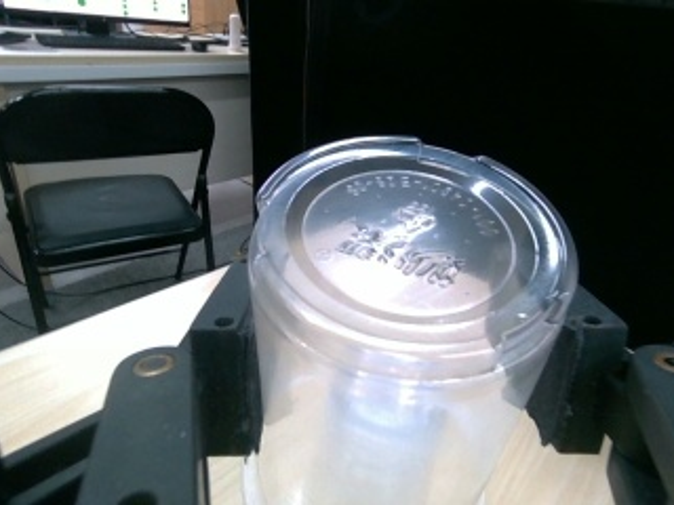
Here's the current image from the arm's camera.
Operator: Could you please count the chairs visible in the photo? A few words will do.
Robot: Just one chair.
Operator: Can you tell how far the spot at pixel column 413, row 375 is from the camera? [cm] Number only.
Robot: 6.4
Operator: Estimate how far from the lens the cup at pixel column 403, row 316 is. [cm] Number only.
Robot: 6.6
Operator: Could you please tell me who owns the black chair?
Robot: I'm sorry, but the photo can't show who owns the chair.
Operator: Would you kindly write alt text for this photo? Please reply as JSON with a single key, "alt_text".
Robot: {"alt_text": "A clear plastic container with an embossed round end held between dark gripper jaws above a light wooden surface, with a black chair and a desk in the background."}
Operator: The spot at pixel column 51, row 457 — depth? [cm] Number only.
Robot: 6.4
Operator: Let me know the depth of the spot at pixel column 561, row 472. [cm] Number only.
Robot: 37.5
